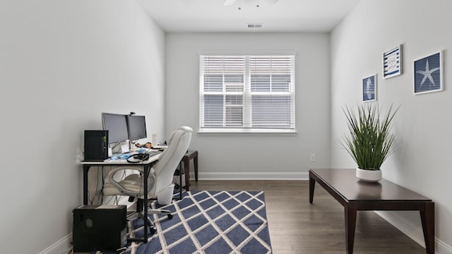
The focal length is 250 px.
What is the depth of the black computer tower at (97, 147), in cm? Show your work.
Edges: (96, 129), (96, 161)
Physical span ≈ 28.6 cm
Span in pixels = 161 − 129 = 32 px
Distance = focal length × physical span ÷ span in pixels = 250 × 28.6 ÷ 32 = 223.4 cm
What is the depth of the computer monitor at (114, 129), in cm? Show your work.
Edges: (115, 113), (115, 143)
Physical span ≈ 31.9 cm
Span in pixels = 143 − 113 = 30 px
Distance = focal length × physical span ÷ span in pixels = 250 × 31.9 ÷ 30 = 265.8 cm
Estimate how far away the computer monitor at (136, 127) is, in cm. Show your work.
Edges: (135, 114), (135, 140)
Physical span ≈ 33.7 cm
Span in pixels = 140 − 114 = 26 px
Distance = focal length × physical span ÷ span in pixels = 250 × 33.7 ÷ 26 = 324.0 cm
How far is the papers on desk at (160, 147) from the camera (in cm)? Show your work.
Edges: (151, 147), (167, 147)
Physical span ≈ 21.0 cm
Span in pixels = 167 − 151 = 16 px
Distance = focal length × physical span ÷ span in pixels = 250 × 21.0 ÷ 16 = 328.1 cm
